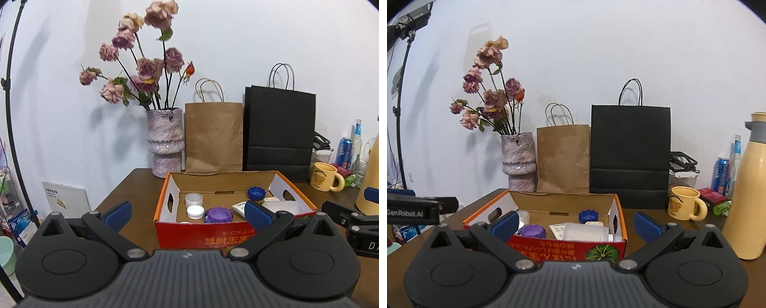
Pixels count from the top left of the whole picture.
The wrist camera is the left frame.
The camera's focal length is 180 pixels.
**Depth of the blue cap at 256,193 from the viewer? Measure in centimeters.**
45.6 cm.

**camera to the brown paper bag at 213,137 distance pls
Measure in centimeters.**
59.6 cm.

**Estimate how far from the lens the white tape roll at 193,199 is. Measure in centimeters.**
45.3 cm.

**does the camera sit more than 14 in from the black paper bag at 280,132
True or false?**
True.

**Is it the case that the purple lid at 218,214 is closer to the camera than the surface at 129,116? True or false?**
True.

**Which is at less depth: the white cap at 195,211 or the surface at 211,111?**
The white cap at 195,211.

